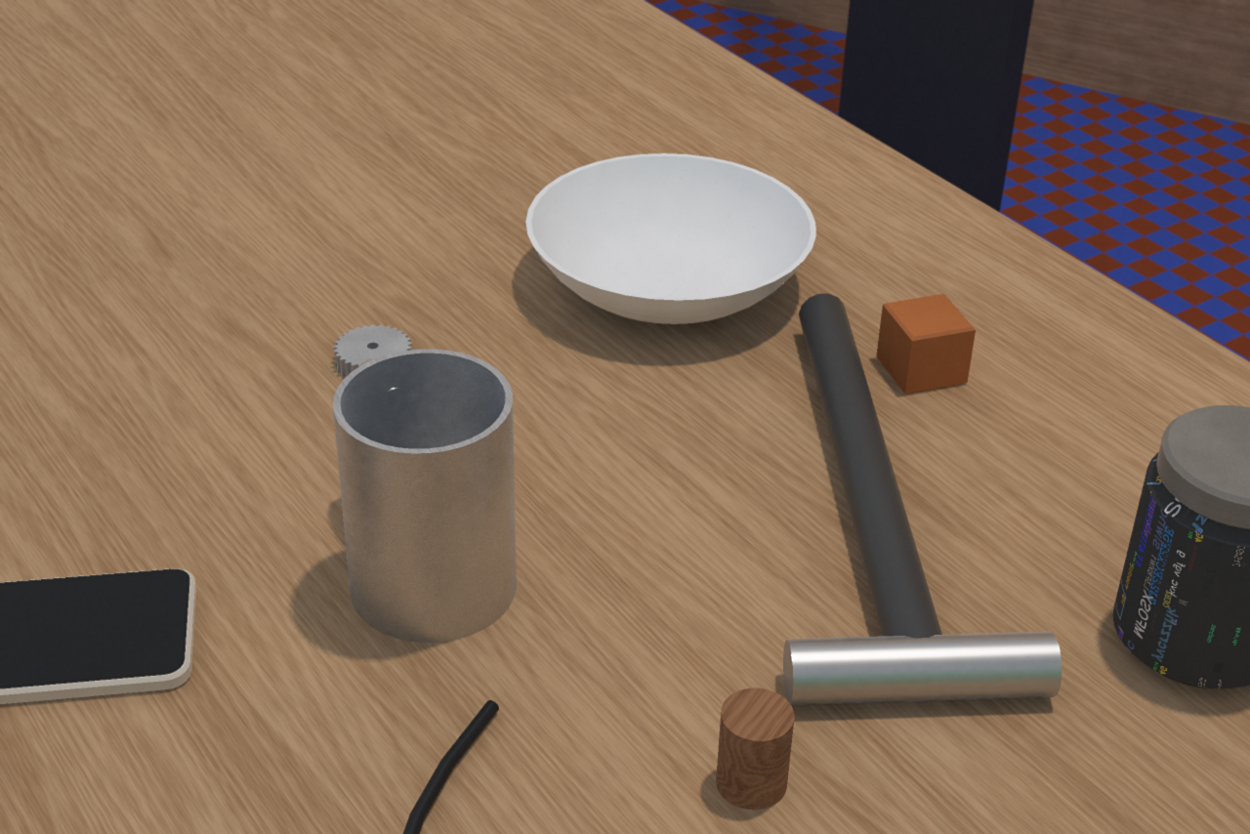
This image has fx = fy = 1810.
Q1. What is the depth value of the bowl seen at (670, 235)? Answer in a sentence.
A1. The estimated depth of the bowl seen at (670, 235) from the camera is 1039 mm.

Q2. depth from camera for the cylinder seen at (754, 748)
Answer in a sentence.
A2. The z-distance from the camera to the cylinder seen at (754, 748) is 680 mm.

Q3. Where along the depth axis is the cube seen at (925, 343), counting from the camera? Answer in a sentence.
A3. The cube seen at (925, 343) sits 909 mm from the camera.

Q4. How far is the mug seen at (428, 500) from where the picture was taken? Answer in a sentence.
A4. The depth of the mug seen at (428, 500) is 726 mm.

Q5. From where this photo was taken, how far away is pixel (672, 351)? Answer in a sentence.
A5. The z-distance from the camera to pixel (672, 351) is 954 mm.

